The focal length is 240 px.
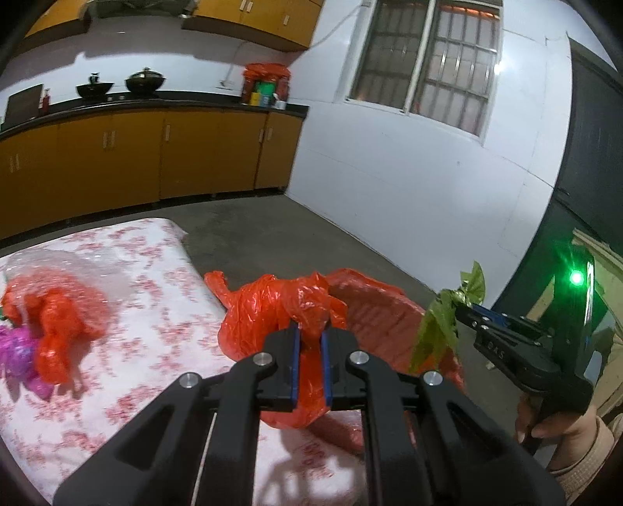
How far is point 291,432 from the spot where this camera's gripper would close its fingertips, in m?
0.131

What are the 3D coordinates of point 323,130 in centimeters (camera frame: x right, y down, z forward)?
(10.5, -99.3, 173.4)

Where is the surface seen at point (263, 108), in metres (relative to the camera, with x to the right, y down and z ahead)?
(-0.354, -1.117, 1.553)

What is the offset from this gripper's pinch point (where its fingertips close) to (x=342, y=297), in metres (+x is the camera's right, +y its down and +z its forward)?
(0.052, 0.036, 0.256)

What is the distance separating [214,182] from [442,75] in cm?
187.6

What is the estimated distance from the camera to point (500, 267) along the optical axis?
1018 mm

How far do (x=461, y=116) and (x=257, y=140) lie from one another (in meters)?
1.509

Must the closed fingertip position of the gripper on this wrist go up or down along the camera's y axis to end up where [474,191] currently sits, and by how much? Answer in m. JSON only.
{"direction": "up", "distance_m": 0.383}

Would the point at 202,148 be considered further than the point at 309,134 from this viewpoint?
No

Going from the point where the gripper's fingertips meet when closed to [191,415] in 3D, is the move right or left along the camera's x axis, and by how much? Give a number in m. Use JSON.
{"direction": "left", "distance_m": 0.033}

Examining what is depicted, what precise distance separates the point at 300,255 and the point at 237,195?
90.9cm

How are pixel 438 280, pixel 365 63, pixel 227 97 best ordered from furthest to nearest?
pixel 227 97
pixel 365 63
pixel 438 280

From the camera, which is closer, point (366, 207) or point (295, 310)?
point (295, 310)

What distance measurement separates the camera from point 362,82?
5.155ft

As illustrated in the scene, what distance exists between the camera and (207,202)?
5.508ft

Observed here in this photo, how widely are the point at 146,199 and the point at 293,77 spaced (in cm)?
168.5

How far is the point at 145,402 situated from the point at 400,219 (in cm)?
153.9

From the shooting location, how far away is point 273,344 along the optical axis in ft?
0.278

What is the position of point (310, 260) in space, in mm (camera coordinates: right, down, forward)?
(-1, 37, 1366)

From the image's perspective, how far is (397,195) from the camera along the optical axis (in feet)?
4.703

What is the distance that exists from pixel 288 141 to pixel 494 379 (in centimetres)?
221.9

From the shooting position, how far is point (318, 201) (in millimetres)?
1940

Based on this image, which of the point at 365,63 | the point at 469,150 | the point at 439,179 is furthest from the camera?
the point at 365,63

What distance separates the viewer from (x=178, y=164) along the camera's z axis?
1374mm

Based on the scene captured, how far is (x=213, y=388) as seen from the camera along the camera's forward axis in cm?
6.4

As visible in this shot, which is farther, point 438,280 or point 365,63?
point 365,63

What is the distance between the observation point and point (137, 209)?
53.33 inches
